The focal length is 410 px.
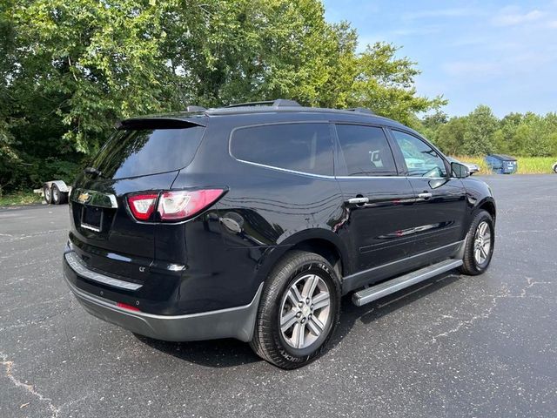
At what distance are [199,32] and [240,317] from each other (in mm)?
17153

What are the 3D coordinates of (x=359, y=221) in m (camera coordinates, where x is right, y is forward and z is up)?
(0.65, 3.29, -0.10)

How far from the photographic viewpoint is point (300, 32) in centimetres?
2503

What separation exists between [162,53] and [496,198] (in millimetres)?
15291

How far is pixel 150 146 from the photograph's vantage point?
2.81 meters

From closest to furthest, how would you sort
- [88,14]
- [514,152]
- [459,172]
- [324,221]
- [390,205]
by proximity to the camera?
[324,221] < [390,205] < [459,172] < [88,14] < [514,152]

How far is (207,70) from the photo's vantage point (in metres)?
21.5

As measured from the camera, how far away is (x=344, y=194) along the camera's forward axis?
125 inches

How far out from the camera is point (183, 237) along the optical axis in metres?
2.37

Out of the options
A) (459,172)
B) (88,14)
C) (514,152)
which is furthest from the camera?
(514,152)

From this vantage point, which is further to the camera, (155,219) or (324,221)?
(324,221)

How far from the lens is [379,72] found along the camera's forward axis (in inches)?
1236

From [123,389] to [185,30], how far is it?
57.7 ft

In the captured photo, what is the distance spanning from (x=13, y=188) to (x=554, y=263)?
1728cm

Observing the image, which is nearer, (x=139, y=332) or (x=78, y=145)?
(x=139, y=332)

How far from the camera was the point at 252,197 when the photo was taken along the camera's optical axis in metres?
2.61

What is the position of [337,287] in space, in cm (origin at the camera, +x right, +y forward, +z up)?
(45, 315, -61)

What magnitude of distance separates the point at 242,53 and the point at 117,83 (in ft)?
28.5

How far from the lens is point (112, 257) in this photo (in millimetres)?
2656

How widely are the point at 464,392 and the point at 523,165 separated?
1458 inches

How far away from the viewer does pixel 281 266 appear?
9.16 feet

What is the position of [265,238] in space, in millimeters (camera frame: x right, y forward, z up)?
(-87, 2637, -188)

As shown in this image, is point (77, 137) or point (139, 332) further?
point (77, 137)
